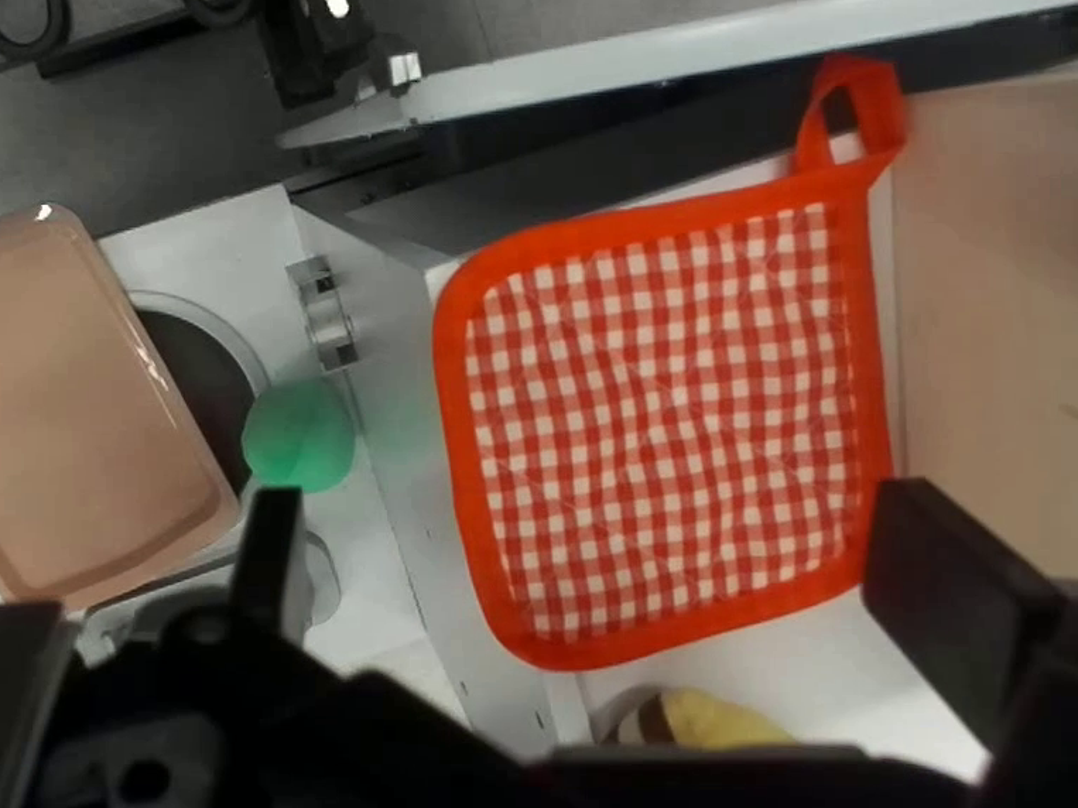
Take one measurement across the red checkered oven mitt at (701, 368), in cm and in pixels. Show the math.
True size ~ 10.6 cm
Opposite edges: (446, 443), (876, 317)
Size in the image = sqrt((876 - 446)**2 + (443 - 317)**2) = 448 px
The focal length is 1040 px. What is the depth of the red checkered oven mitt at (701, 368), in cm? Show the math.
Depth = focal length * true size / size in the image = 1040 * 10.6 / 448 = 24.6 cm
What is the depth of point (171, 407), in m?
0.598
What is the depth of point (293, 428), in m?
0.569
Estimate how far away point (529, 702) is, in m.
0.299
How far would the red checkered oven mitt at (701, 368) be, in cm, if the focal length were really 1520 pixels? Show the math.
Depth = focal length * true size / size in the image = 1520 * 10.6 / 448 = 36.0 cm
